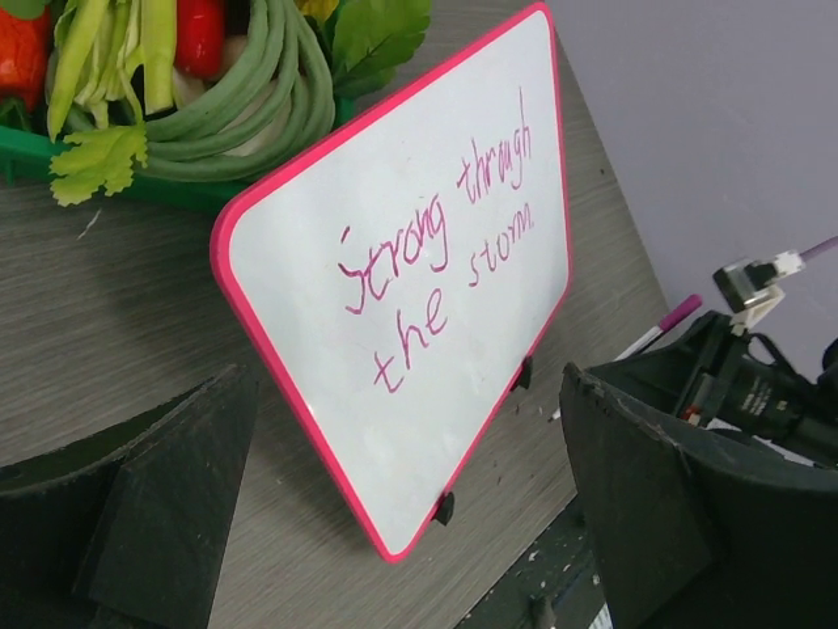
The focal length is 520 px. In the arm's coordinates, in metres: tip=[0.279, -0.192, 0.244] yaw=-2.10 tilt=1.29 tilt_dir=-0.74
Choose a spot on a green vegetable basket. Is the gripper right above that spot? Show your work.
Green vegetable basket: at (28, 153)
Spot straight below the gripper: (196, 446)
Offset right in the image ≈ -0.115 m
Offset up in the image ≈ 0.127 m
Image right, in the arm's axes = (cos(yaw), sin(yaw)) = (cos(-2.10), sin(-2.10)) = (-0.505, -0.863)
Image up, in the arm's axes = (-sin(yaw), cos(yaw)) = (0.863, -0.505)
Move = offset right · image right + offset up · image up = -0.115 · (-0.505, -0.863) + 0.127 · (0.863, -0.505) = (0.168, 0.035) m
New position = tip + move = (0.279, -0.192) + (0.168, 0.035) = (0.447, -0.157) m
Distance to move = √(0.168² + 0.035²) = 0.172 m
Lined up (within 0.02 m)? 0.172 ≥ 0.02, so no
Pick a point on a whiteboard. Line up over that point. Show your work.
Whiteboard: at (394, 267)
Spot straight below the gripper: (196, 446)
Offset right in the image ≈ 0.066 m
Offset up in the image ≈ 0.094 m
Image right, in the arm's axes = (cos(yaw), sin(yaw)) = (cos(-2.10), sin(-2.10)) = (-0.505, -0.863)
Image up, in the arm's axes = (-sin(yaw), cos(yaw)) = (0.863, -0.505)
Move = offset right · image right + offset up · image up = 0.066 · (-0.505, -0.863) + 0.094 · (0.863, -0.505) = (0.048, -0.104) m
New position = tip + move = (0.279, -0.192) + (0.048, -0.104) = (0.327, -0.296) m
Distance to move = √(0.048² + (-0.104)²) = 0.115 m
Lined up to begin with (within 0.02 m)? 0.115 ≥ 0.02, so no
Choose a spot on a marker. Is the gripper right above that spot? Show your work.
Marker: at (690, 304)
Spot straight below the gripper: (196, 446)
Offset right in the image ≈ 0.374 m
Offset up in the image ≈ 0.135 m
Image right, in the arm's axes = (cos(yaw), sin(yaw)) = (cos(-2.10), sin(-2.10)) = (-0.505, -0.863)
Image up, in the arm's axes = (-sin(yaw), cos(yaw)) = (0.863, -0.505)
Move = offset right · image right + offset up · image up = 0.374 · (-0.505, -0.863) + 0.135 · (0.863, -0.505) = (-0.072, -0.391) m
New position = tip + move = (0.279, -0.192) + (-0.072, -0.391) = (0.207, -0.583) m
Distance to move = √((-0.072)² + (-0.391)²) = 0.398 m
Lined up (within 0.02 m)? 0.398 ≥ 0.02, so no
